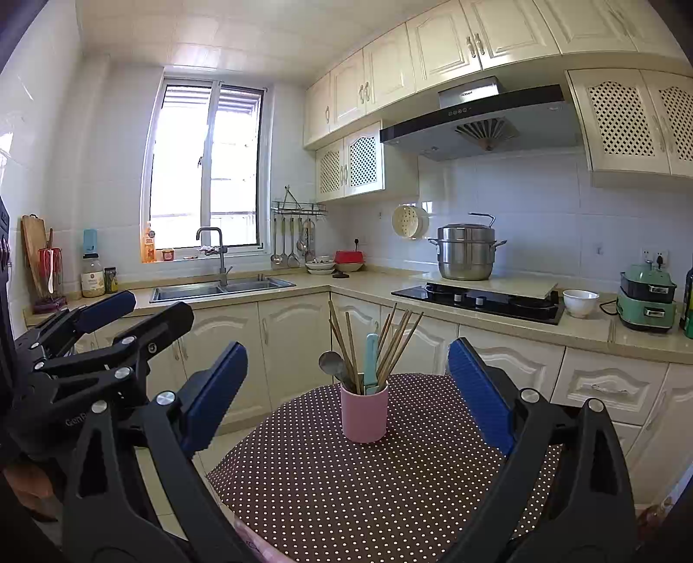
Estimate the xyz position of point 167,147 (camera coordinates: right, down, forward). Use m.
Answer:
(-1.211, -0.814, 1.364)

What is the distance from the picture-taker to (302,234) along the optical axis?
1906 millimetres

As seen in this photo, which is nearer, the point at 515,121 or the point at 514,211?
the point at 515,121

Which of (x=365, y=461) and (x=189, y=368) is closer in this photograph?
(x=365, y=461)

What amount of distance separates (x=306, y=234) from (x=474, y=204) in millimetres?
1164

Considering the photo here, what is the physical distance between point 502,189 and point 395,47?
0.947 meters

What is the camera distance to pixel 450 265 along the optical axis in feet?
3.624

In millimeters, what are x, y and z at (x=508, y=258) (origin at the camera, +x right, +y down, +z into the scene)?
(801, -47, 1169)

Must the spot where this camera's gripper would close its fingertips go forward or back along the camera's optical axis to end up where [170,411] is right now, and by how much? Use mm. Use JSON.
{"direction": "back", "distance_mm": 69}

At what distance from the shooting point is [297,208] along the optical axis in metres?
1.870

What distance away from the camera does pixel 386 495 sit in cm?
28.4

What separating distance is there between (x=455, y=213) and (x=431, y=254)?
29.9 centimetres

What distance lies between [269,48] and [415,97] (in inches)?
42.16

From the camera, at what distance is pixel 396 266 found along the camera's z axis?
1.791 meters

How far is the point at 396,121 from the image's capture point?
134.6 cm

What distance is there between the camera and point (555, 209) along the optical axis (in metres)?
0.929

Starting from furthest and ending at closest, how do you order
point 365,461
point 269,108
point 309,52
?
point 269,108
point 309,52
point 365,461

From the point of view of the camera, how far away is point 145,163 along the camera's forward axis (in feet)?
4.004

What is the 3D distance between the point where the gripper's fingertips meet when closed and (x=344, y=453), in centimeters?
38.2

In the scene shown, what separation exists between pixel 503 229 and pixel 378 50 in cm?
121.3

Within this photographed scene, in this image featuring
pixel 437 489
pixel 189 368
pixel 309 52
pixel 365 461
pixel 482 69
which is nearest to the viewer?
pixel 437 489

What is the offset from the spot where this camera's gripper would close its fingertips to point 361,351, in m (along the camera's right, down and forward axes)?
(0.065, 0.388, 1.192)

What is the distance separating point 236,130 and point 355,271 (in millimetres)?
1377

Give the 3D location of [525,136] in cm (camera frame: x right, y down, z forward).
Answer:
(79.8, -59.3, 90.4)

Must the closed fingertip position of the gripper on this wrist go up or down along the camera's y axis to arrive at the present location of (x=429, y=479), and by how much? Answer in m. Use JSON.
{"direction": "down", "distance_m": 0.286}

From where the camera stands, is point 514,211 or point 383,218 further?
point 383,218

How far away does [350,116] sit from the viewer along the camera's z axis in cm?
142.3
